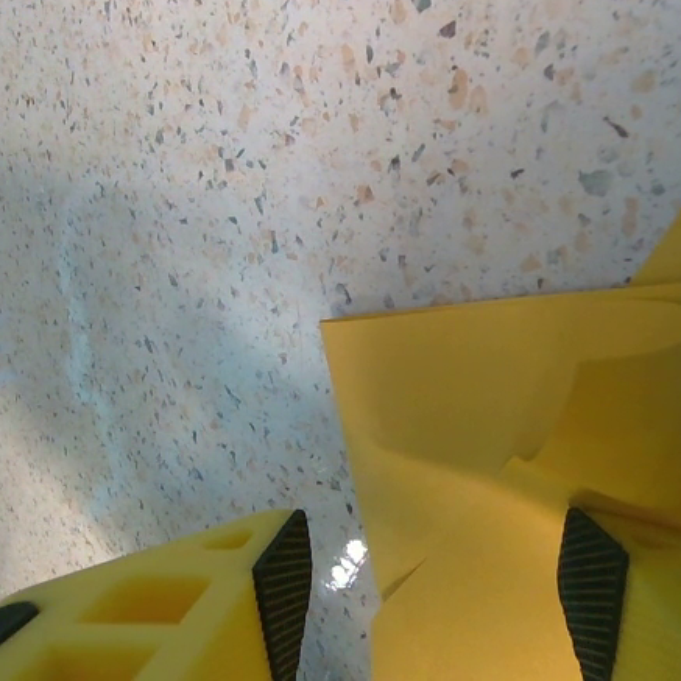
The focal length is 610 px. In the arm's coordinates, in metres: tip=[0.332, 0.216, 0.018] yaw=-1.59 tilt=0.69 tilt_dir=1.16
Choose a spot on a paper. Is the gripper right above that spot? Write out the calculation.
Paper: pixel (555, 385)
Spot straight below the gripper: (477, 512)
Gap right in the image ≈ 0.014 m
Gap up in the image ≈ 0.024 m
Image right, in the arm's axes = (cos(yaw), sin(yaw)) = (cos(-1.59), sin(-1.59)) = (-0.019, -1.000)
Image up, in the arm's axes = (-sin(yaw), cos(yaw)) = (1.000, -0.019)
Move = gap right × image right + gap up × image up = 0.014 × (-0.019, -1.000) + 0.024 × (1.000, -0.019) = (0.024, -0.014) m
Goal = tip + move = (0.332, 0.216) + (0.024, -0.014) = (0.356, 0.202) m
Distance to move = √(0.024² + (-0.014)²) = 0.028 m
Lined up (within 0.02 m)? 0.028 ≥ 0.02, so no
